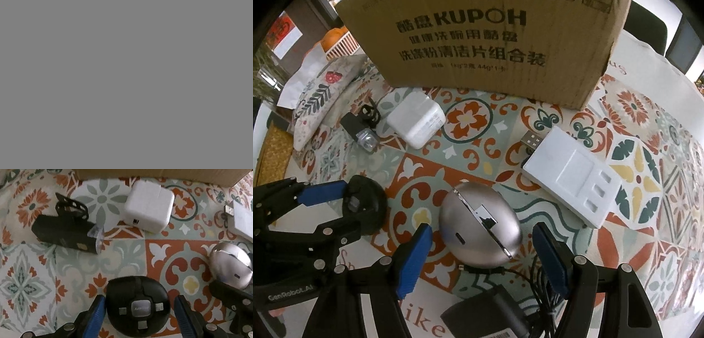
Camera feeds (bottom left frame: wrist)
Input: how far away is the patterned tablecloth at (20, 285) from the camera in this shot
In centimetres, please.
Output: 12 centimetres.
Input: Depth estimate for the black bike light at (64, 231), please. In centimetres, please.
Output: 12 centimetres.
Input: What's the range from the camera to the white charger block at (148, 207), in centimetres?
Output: 13 centimetres.
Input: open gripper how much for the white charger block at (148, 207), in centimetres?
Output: 4 centimetres.
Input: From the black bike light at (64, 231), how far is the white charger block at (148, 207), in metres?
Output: 0.08 metres.
